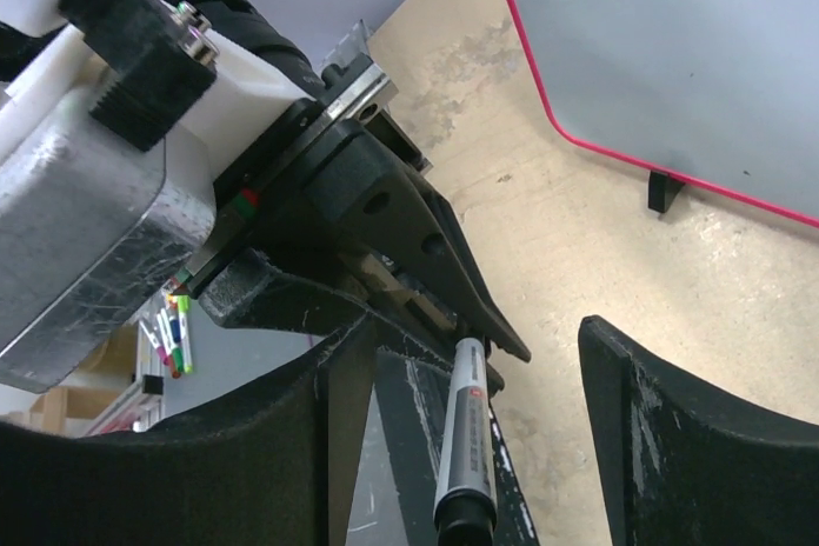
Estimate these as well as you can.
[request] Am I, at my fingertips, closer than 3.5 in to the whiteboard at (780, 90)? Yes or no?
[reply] No
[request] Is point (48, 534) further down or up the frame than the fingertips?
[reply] Down
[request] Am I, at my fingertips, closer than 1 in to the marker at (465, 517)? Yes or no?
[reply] No
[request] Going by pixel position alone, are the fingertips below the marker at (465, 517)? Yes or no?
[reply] No
